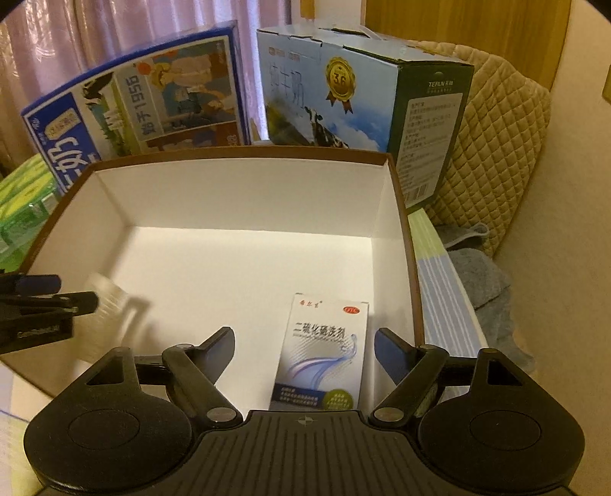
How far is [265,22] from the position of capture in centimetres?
84.5

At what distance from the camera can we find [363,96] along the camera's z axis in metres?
0.22

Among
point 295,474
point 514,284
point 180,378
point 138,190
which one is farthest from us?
point 514,284

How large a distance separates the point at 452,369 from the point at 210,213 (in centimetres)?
29.9

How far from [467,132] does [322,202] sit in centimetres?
34.8

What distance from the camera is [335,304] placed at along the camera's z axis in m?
0.23

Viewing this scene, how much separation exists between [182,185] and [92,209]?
128 millimetres

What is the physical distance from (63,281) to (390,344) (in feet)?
1.07

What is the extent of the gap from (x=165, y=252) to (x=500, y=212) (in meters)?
0.70

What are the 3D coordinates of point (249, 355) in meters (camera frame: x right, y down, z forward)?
(-0.051, 0.084, 0.252)

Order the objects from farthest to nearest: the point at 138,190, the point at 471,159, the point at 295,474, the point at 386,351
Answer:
the point at 471,159 > the point at 138,190 > the point at 386,351 > the point at 295,474

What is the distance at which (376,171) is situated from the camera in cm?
24.8

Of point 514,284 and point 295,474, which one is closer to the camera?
point 295,474

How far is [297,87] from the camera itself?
30.4 centimetres

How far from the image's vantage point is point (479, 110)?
1.266 ft

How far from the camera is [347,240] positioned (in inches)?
12.81

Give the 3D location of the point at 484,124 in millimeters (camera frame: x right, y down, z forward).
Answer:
(337, -261, 412)

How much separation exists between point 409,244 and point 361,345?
87mm

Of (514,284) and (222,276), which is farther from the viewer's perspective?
(514,284)

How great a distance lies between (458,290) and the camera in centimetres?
28.6

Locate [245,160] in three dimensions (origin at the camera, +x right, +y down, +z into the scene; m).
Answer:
(-0.056, -0.098, 0.254)

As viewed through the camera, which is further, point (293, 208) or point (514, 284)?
point (514, 284)

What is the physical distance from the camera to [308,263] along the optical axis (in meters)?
0.31
